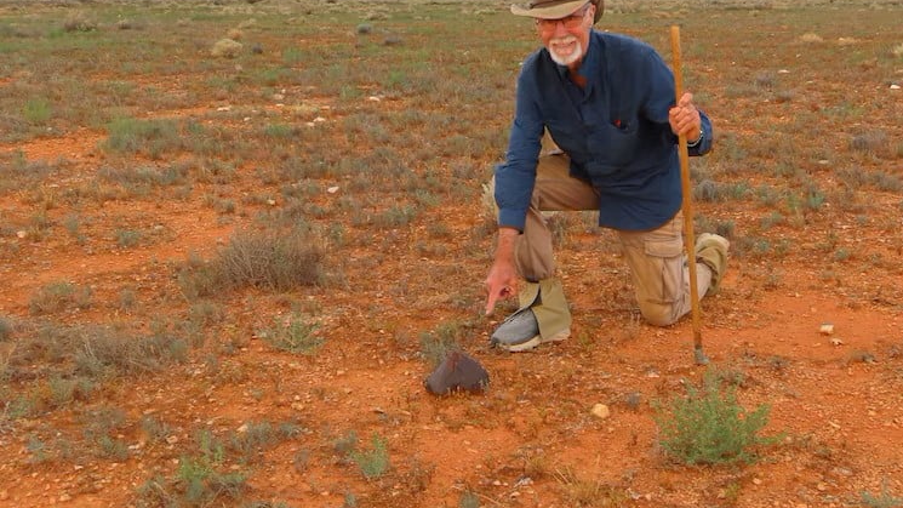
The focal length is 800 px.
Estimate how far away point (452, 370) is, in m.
3.576
